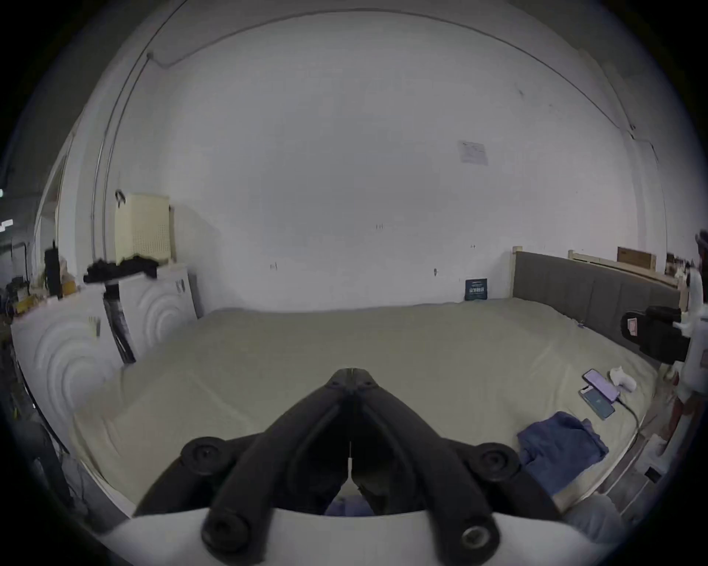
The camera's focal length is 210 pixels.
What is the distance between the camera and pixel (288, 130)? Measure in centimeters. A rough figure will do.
102 centimeters
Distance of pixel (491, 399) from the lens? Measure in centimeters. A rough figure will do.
40 centimeters
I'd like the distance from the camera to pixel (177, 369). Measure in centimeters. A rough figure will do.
53 centimeters
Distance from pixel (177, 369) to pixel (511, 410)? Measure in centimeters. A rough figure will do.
103 centimeters
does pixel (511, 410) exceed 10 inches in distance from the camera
Yes
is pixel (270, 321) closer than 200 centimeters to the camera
Yes
